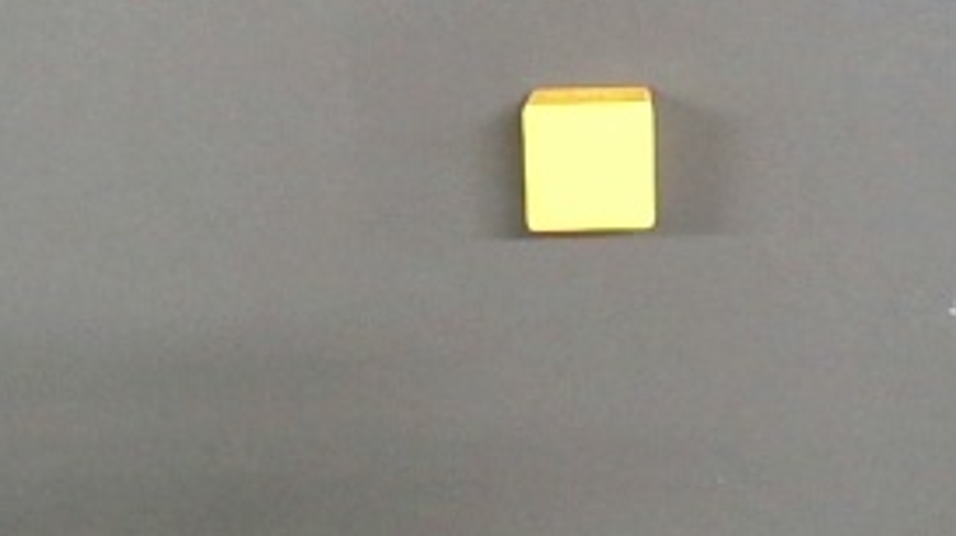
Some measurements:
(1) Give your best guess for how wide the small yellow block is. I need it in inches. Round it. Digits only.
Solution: 2
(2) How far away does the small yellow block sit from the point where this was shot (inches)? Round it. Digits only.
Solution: 21
